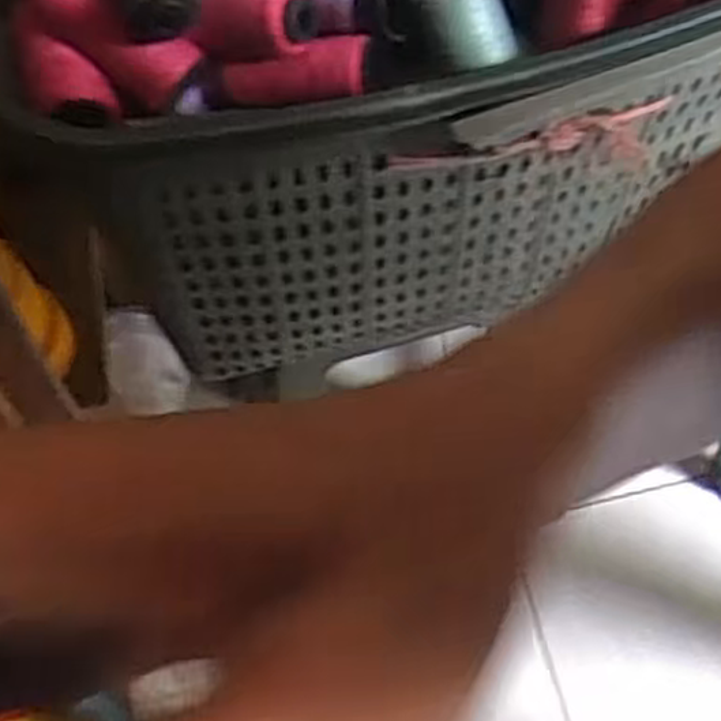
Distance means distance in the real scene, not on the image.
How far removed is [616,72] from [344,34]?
0.546 ft

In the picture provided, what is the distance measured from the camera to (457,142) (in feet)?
1.962

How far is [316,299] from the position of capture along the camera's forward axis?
2.432ft

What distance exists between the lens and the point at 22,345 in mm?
812

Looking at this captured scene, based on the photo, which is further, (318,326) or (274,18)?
(318,326)

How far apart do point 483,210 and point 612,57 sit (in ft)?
0.452

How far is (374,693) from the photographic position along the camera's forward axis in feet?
0.436

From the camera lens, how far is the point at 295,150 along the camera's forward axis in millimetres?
582

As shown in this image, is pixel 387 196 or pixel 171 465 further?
pixel 387 196

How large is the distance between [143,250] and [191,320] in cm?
10.1

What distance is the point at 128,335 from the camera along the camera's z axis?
4.119 ft

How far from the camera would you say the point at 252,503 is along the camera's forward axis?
0.138 metres

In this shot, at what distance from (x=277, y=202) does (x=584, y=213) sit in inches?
9.48

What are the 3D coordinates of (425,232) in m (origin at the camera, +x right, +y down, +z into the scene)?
(0.045, -0.087, 0.690)

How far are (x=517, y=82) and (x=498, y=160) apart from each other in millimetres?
61

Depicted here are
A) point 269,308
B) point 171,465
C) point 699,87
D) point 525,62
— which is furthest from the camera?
point 269,308

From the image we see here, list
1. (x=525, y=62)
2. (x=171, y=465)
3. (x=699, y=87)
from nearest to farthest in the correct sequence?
(x=171, y=465), (x=525, y=62), (x=699, y=87)

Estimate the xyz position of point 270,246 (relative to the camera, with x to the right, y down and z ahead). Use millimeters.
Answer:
(-59, -76, 671)

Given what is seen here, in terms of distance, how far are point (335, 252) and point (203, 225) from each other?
0.096 meters

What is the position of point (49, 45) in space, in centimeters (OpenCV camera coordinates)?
(-19.1, -19.5, 63.1)

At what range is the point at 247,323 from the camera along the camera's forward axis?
763 mm

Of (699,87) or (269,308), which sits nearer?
(699,87)

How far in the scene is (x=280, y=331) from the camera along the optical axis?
77.9cm
